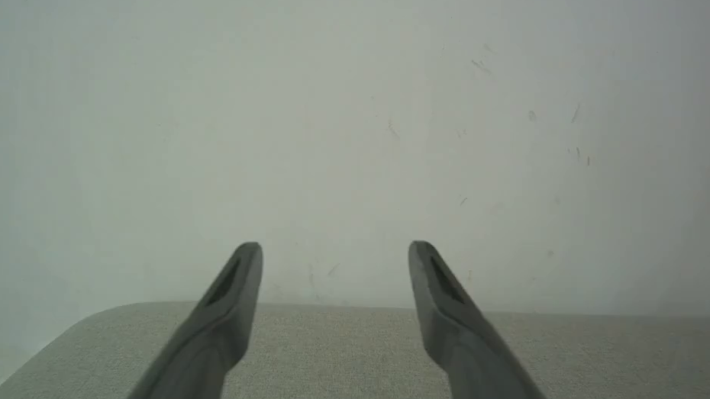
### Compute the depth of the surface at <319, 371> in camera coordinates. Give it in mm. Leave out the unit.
359

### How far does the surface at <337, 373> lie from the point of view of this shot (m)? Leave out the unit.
0.355

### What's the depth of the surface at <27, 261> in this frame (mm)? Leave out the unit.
624

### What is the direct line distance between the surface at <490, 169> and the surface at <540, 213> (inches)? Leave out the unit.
4.4

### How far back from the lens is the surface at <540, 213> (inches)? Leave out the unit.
23.2

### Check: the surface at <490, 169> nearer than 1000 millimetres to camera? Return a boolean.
true

